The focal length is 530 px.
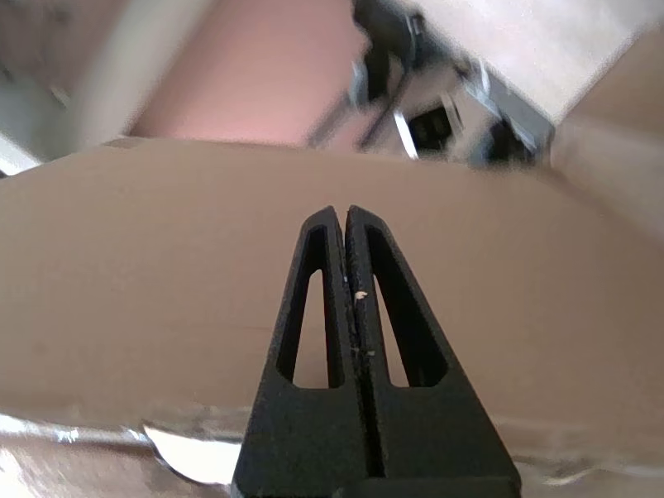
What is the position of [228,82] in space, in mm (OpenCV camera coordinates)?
(-277, -444, 1395)

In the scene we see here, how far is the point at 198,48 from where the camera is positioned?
1.365m

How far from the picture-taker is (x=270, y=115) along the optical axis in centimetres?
142.1

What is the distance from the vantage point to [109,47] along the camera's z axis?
3.803 ft

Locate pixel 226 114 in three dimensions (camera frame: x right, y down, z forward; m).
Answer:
(-0.290, -0.366, 1.427)

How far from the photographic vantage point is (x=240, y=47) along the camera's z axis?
4.458 ft

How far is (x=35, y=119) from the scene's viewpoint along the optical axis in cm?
114.1

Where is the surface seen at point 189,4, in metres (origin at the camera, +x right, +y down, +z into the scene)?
(-0.318, -0.546, 1.159)

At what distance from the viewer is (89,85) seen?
3.895 feet

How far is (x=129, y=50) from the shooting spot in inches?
45.89

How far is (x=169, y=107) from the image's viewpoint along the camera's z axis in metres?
1.428

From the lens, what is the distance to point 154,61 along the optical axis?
46.69 inches
